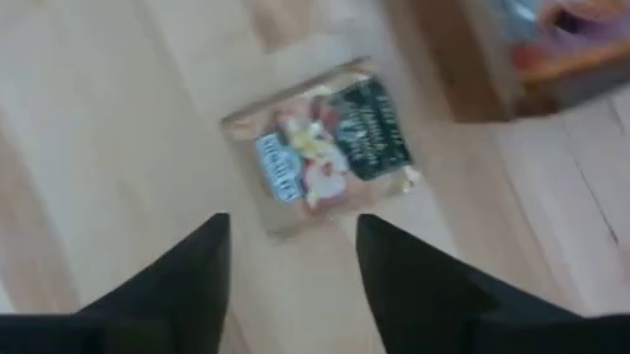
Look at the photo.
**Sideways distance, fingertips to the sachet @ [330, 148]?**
right: 2.4 cm

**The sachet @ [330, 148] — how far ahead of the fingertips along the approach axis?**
roughly 8.5 cm

